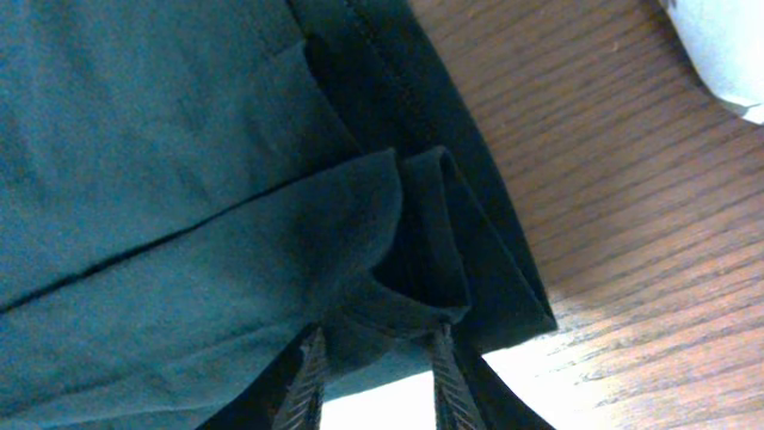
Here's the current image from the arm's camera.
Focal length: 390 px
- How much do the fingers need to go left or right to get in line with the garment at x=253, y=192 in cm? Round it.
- Just about 4 cm to the left.
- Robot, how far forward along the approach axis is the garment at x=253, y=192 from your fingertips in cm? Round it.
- About 3 cm, forward only.
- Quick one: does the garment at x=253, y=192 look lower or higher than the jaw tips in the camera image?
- The garment at x=253, y=192 is higher in the camera image.
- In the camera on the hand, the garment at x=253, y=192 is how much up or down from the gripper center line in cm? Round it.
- Moving 3 cm up aligns it.
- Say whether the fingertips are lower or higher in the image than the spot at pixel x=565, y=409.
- The fingertips are higher in the image.
